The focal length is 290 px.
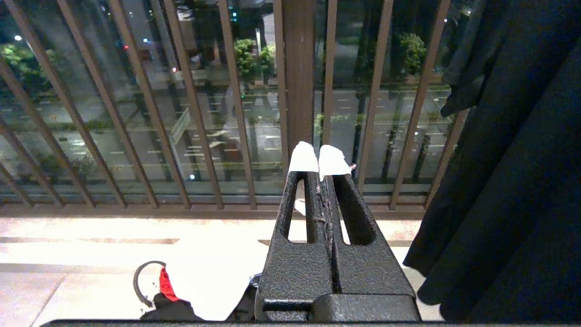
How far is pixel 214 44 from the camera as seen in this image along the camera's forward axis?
2.431 feet

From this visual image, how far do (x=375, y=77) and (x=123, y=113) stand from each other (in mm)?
732

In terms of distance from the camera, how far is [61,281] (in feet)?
4.136

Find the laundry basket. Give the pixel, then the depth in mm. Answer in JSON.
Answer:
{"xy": [157, 300], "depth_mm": 868}

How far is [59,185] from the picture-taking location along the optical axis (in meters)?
1.111

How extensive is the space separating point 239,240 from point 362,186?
45.6 centimetres

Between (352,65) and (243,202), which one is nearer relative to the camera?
(352,65)

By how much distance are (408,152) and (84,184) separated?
3.781 ft

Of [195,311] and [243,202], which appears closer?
[195,311]

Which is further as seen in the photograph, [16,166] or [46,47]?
[16,166]

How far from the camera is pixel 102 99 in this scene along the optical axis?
846 millimetres

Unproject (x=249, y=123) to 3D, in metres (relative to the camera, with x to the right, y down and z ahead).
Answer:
(-0.129, -0.121, 0.895)

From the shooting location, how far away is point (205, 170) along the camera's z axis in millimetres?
1031

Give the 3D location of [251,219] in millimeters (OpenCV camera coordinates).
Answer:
(-154, 211, 1130)

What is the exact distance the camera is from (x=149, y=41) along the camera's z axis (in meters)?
0.739

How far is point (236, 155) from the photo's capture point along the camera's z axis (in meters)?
0.986

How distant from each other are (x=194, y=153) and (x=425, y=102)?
28.62 inches

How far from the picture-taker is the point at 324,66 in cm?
75.9
